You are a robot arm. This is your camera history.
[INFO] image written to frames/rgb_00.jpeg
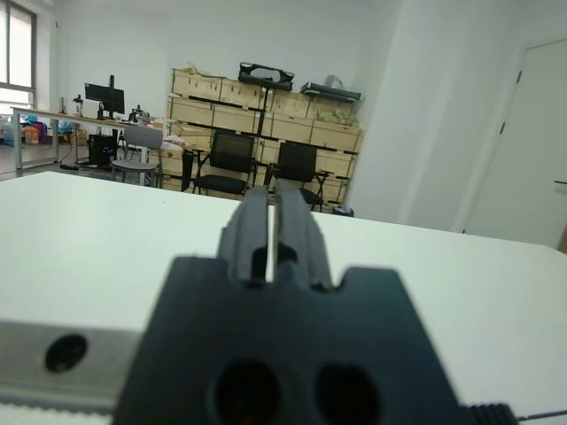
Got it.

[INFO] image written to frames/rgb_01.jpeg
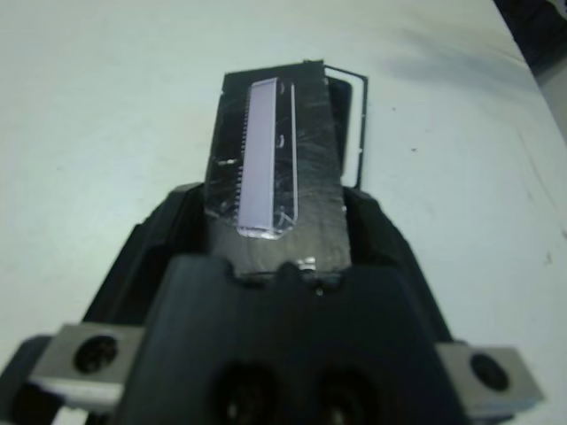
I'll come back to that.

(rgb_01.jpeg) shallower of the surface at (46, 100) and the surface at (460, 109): surface at (46, 100)
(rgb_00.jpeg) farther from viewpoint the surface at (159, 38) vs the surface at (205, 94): surface at (159, 38)
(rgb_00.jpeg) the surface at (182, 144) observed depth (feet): 8
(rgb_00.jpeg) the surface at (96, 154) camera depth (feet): 10
